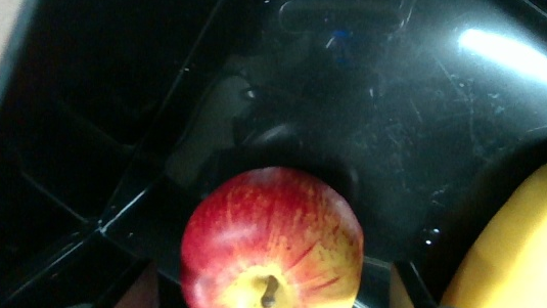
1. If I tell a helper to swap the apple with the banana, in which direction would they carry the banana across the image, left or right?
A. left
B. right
A. left
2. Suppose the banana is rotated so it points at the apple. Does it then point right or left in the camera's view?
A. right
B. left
B. left
